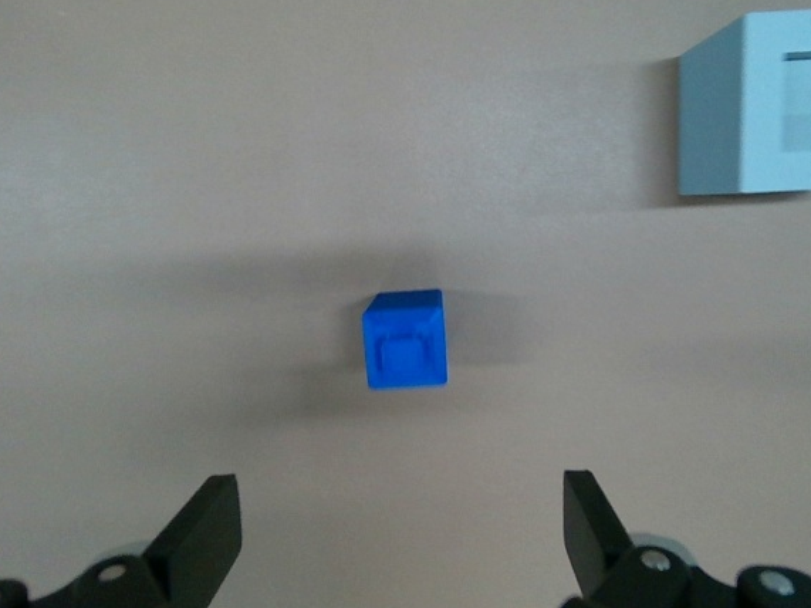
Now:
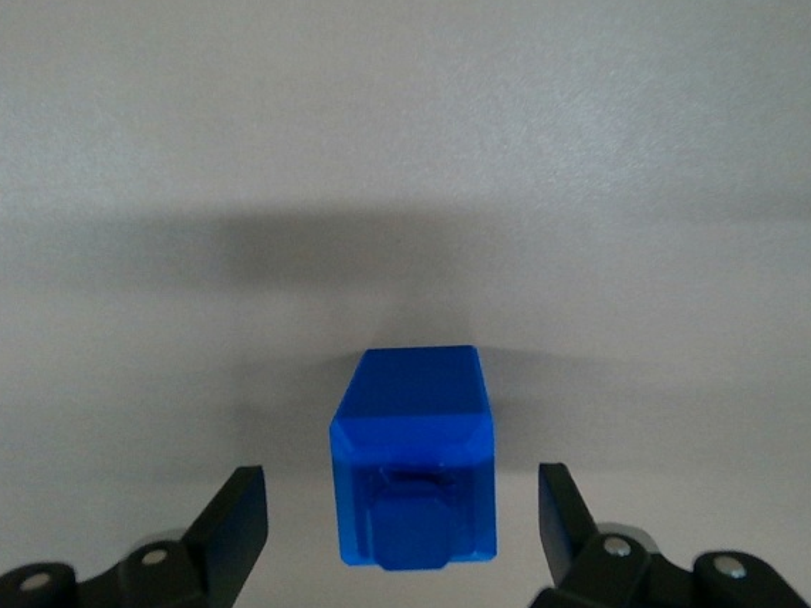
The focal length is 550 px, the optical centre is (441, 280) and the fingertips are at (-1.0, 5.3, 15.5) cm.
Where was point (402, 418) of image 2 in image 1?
[398, 311]
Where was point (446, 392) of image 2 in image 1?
[419, 299]
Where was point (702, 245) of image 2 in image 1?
[569, 226]
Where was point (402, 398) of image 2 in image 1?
[398, 306]
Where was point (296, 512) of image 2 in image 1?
[343, 393]
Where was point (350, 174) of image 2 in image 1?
[367, 191]
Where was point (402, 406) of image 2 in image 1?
[398, 308]
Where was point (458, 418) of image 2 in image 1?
[424, 309]
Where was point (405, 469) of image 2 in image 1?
[398, 334]
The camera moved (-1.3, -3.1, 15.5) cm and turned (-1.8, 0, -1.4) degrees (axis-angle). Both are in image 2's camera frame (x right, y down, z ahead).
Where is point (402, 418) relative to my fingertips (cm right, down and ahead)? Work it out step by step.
In image 1: (398, 311)
Lens distortion: small
Corrected for the turn = (398, 311) rotated by (1.8, 0, 1.4) degrees = (398, 293)
Shift in y = 293 - 418 = -125 px
Pixels from centre = 293 - 280 = 13 px
Depth = (focal length * move down - pixels from centre * move ahead) / shift = (550 * (-3.1) - 13 * 15.5) / (-125) = (-1705 - 201.5) / (-125) = -1906.5 / (-125) = 15.3 cm
Right of the camera = (x - centre x) * depth / focal length = (402 - 441) * 15.3 / 550 = -1.1 cm
Down from the camera = (y - centre y) * depth / focal length = (418 - 280) * 15.3 / 550 = 3.8 cm
From the fingertips = (right, down, depth) - fingertips = (-1.1, 3.8, 15.3) - (-1.0, 5.3, 15.5) = (-0.1, -1.5, -0.2) cm
If I closed now, would that point be between the fingertips? maybe
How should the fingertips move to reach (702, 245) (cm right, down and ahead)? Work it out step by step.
In image 1: (569, 226)
Lens distortion: small
Corrected for the turn = (569, 226) rotated by (1.8, 0, 1.4) degrees = (571, 212)
Shift in x = 571 - 702 = -131 px
Pixels from centre = 571 - 441 = 130 px
Depth = (focal length * move right - pixels from centre * move ahead) / shift = (550 * (-1.3) - 130 * 15.5) / (-131) = (-715 - 2015) / (-131) = -2730 / (-131) = 20.8 cm
Right of the camera = (x - centre x) * depth / focal length = (702 - 441) * 20.8 / 550 = 9.9 cm
Down from the camera = (y - centre y) * depth / focal length = (245 - 280) * 20.8 / 550 = -1.3 cm
From the fingertips = (right, down, depth) - fingertips = (9.9, -1.3, 20.8) - (-1.0, 5.3, 15.5) = (10.9, -6.6, 5.3) cm
If I closed now, would that point be between the fingertips? no
